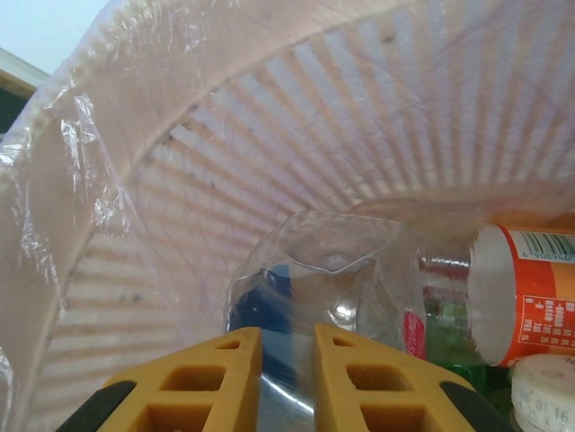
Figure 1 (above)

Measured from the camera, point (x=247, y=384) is 6.7 centimeters away.
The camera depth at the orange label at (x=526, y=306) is 11.7 centimeters.
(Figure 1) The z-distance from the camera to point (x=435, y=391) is 6.1 centimeters.
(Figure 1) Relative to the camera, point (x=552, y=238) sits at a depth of 12.8 centimeters.
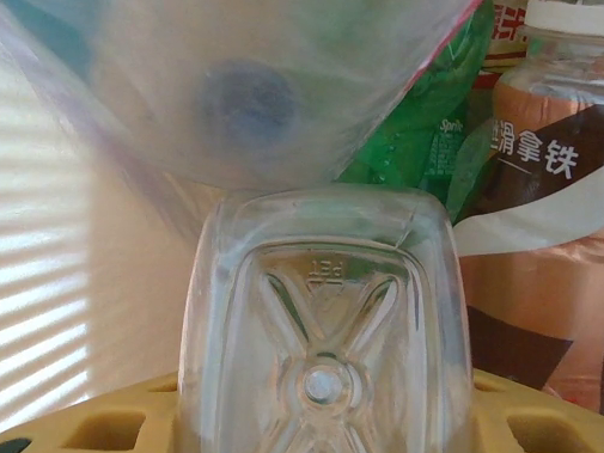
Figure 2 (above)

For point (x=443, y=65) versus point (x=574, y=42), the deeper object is point (x=443, y=65).
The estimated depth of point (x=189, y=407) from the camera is 7.3 centimeters.
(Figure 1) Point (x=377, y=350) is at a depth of 7.6 centimeters.
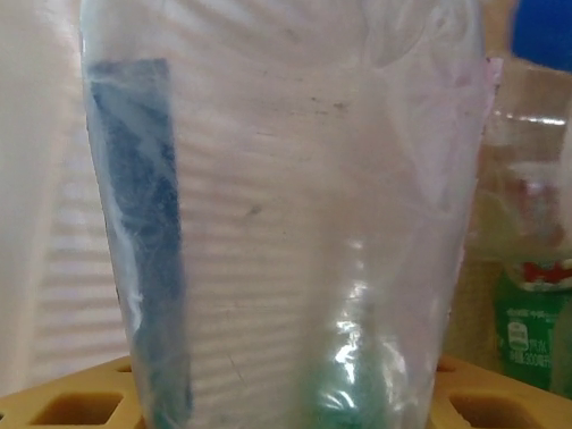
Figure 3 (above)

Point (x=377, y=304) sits 6.5 centimeters from the camera.
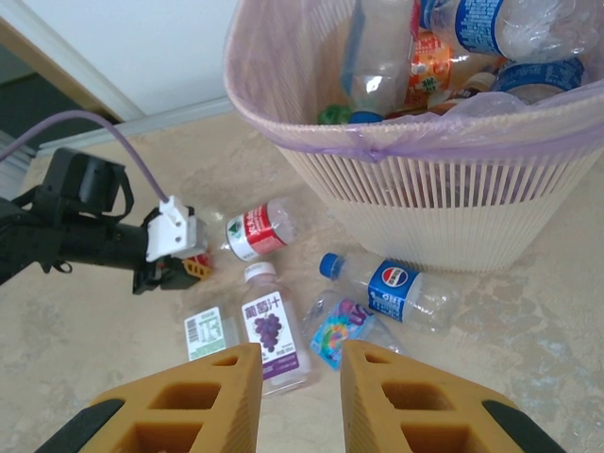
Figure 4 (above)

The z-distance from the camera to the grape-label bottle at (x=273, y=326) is 43.7 centimeters.
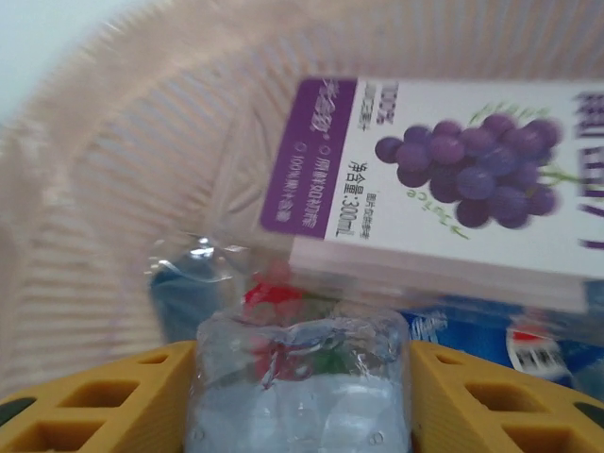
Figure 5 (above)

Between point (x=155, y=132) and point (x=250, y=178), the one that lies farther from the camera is point (x=250, y=178).
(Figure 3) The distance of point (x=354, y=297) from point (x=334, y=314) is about 0.4 centimeters.
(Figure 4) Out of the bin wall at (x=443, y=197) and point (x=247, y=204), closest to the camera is the bin wall at (x=443, y=197).
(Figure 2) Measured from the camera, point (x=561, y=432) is 7.0 centimeters away.
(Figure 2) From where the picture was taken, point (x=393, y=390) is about 7.1 centimeters away.
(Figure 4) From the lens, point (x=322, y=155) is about 22.4 centimeters away.
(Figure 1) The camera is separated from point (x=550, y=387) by 10.3 centimeters.
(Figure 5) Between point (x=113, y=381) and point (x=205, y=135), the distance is 9.5 centimeters.
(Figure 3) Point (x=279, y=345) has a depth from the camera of 6.3 centimeters.
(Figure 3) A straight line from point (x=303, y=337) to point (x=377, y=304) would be 1.2 centimeters long.
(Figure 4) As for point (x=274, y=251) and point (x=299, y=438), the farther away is point (x=274, y=251).
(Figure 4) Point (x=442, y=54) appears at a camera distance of 34.1 centimeters.
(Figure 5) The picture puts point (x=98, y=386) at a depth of 7.2 centimeters.
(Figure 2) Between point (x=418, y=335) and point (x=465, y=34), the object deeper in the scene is point (x=465, y=34).
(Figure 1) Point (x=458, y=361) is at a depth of 13.4 centimeters.
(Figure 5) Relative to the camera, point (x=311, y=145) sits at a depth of 10.1 centimeters.
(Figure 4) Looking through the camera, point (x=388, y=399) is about 6.5 centimeters away.
